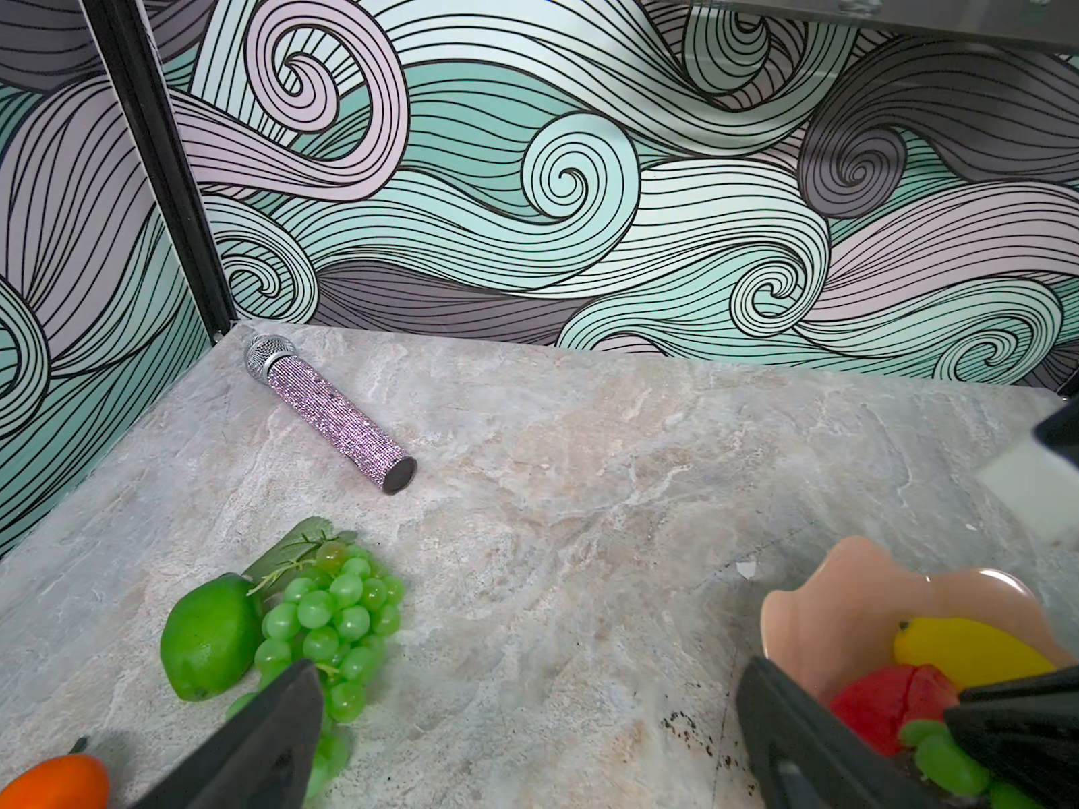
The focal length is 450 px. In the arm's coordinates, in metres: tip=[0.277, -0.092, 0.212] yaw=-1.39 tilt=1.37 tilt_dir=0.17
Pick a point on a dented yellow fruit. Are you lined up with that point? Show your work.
Dented yellow fruit: at (977, 655)
Where the gripper would land, going straight down: below the image
Offset right in the image ≈ 0.274 m
Offset up in the image ≈ 0.080 m
Image right, in the arm's axes = (cos(yaw), sin(yaw)) = (cos(-1.39), sin(-1.39)) = (0.180, -0.984)
Image up, in the arm's axes = (-sin(yaw), cos(yaw)) = (0.984, 0.180)
Move = offset right * image right + offset up * image up = 0.274 * (0.180, -0.984) + 0.080 * (0.984, 0.180) = (0.128, -0.255) m
Target = tip + move = (0.277, -0.092) + (0.128, -0.255) = (0.405, -0.347) m
Length of the move = sqrt(0.128^2 + (-0.255)^2) = 0.285 m
Lined up (within 0.02 m)? 0.285 >= 0.02, so no
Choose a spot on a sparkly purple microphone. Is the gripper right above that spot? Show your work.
Sparkly purple microphone: at (276, 366)
Where the gripper would land, going straight down: below the image
Offset right in the image ≈ -0.231 m
Offset up in the image ≈ 0.339 m
Image right, in the arm's axes = (cos(yaw), sin(yaw)) = (cos(-1.39), sin(-1.39)) = (0.180, -0.984)
Image up, in the arm's axes = (-sin(yaw), cos(yaw)) = (0.984, 0.180)
Move = offset right * image right + offset up * image up = -0.231 * (0.180, -0.984) + 0.339 * (0.984, 0.180) = (0.292, 0.288) m
Target = tip + move = (0.277, -0.092) + (0.292, 0.288) = (0.569, 0.196) m
Length of the move = sqrt(0.292^2 + 0.288^2) = 0.410 m
Lined up (within 0.02 m)? 0.410 >= 0.02, so no
